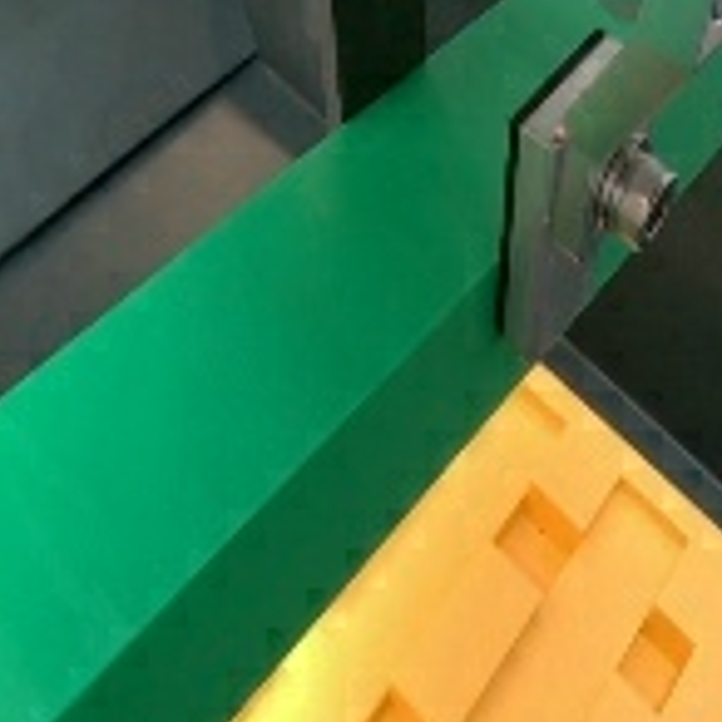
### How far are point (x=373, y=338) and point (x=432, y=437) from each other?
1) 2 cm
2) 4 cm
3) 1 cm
1

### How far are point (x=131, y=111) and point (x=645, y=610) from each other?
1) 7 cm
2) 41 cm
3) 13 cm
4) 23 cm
2

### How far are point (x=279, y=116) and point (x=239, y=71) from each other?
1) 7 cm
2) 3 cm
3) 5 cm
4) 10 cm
3

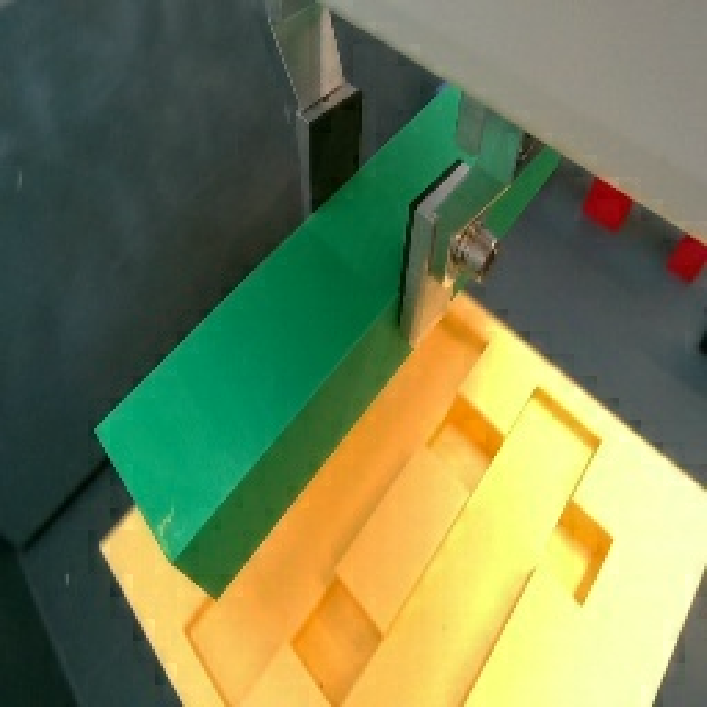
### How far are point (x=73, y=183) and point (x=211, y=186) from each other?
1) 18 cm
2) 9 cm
2

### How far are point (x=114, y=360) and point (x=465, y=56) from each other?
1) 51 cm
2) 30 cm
2

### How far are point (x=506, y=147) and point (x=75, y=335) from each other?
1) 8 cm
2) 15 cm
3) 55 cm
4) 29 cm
4

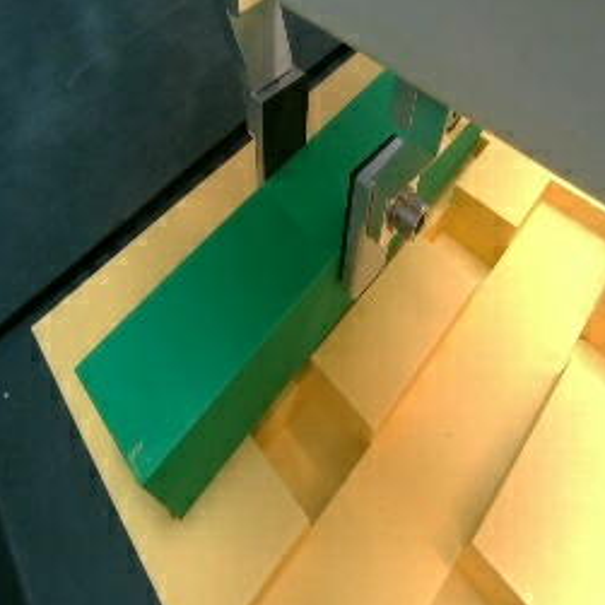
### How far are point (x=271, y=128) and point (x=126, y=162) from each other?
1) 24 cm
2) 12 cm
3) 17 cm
3

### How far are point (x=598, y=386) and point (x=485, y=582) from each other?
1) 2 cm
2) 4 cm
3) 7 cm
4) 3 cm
3

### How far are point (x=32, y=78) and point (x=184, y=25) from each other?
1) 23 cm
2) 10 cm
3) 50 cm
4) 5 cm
2

